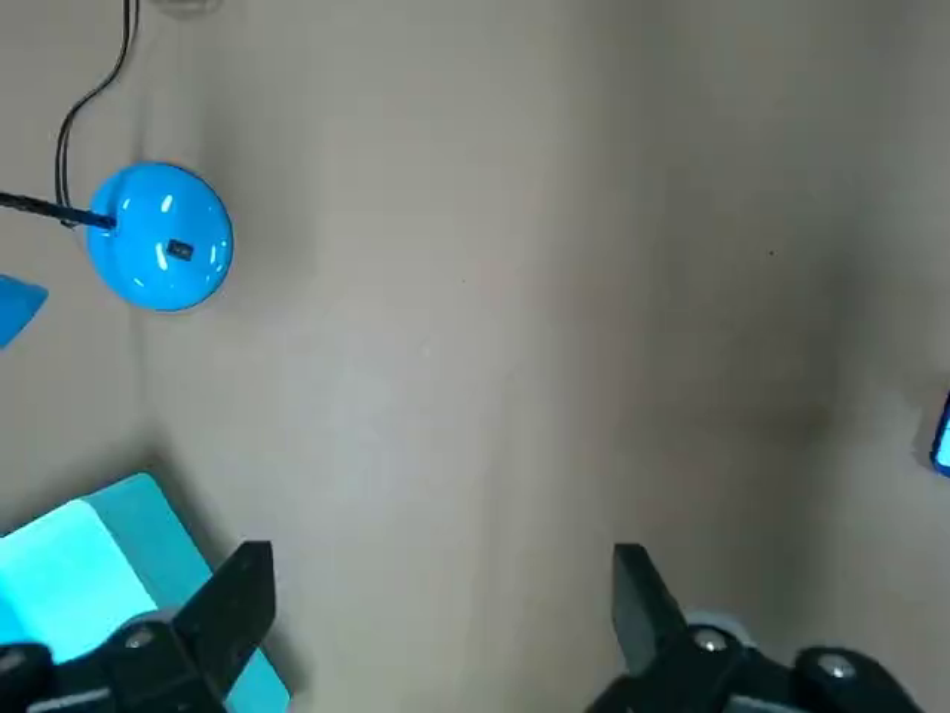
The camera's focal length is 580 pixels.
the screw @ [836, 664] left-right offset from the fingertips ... Right by 7 centimeters
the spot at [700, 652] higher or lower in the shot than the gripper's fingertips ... Lower
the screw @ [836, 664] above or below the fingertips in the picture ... Below
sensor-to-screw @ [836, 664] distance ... 9 centimeters
